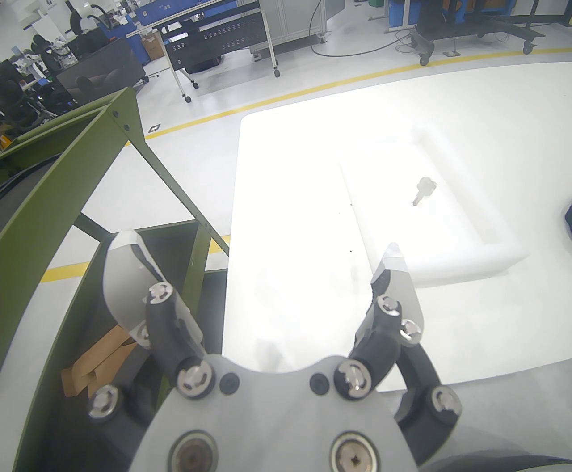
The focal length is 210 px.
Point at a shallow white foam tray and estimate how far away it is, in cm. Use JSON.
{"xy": [456, 236], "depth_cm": 26.7}
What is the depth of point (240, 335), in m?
0.277
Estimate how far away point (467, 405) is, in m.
0.202
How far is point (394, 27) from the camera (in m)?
2.467
